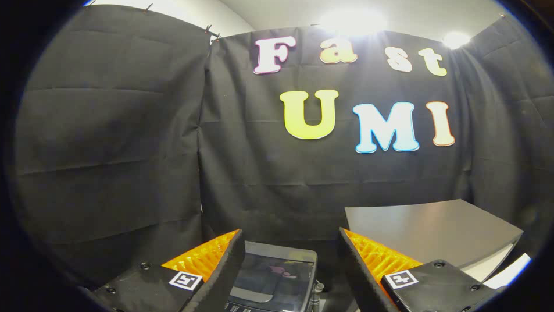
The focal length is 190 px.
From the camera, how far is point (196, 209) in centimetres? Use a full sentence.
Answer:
The estimated depth of point (196, 209) from the camera is 93.6 cm.
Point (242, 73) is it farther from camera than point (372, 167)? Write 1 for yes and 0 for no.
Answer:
1
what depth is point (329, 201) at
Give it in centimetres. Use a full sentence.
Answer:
Looking through the camera, point (329, 201) is about 97.5 cm away.
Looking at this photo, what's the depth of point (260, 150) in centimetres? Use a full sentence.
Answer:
The distance from the camera to point (260, 150) is 104.4 cm.
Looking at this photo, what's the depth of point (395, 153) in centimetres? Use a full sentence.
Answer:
From where the picture was taken, point (395, 153) is about 86.5 cm away.
